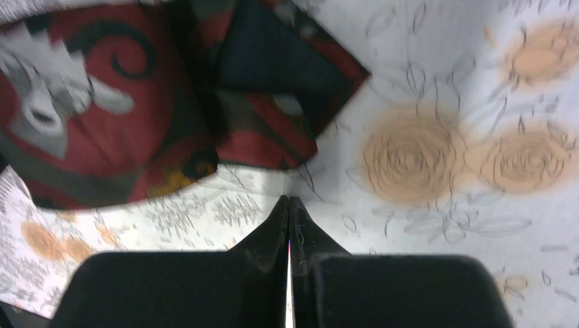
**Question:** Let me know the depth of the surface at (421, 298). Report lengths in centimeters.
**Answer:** Approximately 3.1 cm

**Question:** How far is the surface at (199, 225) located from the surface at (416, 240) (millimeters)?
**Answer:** Approximately 123 mm

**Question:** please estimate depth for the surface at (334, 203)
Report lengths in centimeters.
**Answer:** Approximately 14.6 cm

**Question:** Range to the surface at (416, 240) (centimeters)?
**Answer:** Approximately 14.2 cm

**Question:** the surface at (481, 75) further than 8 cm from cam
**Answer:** Yep

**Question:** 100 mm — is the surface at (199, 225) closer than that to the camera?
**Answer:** Nope

